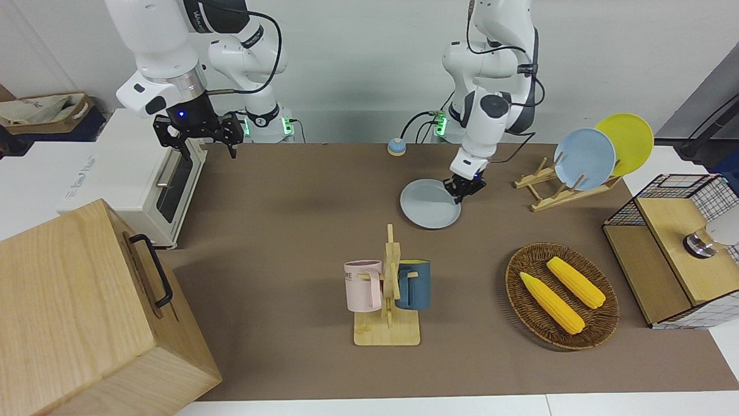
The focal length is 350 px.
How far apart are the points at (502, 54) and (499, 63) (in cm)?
2.7
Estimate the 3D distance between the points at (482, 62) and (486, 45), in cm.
5.5
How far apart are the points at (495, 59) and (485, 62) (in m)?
0.033
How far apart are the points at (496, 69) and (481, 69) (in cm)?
4.9
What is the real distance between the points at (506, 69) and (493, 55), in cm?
6.6
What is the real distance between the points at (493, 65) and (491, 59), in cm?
2.2
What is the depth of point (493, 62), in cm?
114.2
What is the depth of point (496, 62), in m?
1.138
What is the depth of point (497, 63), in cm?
114.1
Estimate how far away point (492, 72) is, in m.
1.166
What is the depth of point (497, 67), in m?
1.152
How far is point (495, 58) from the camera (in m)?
1.133
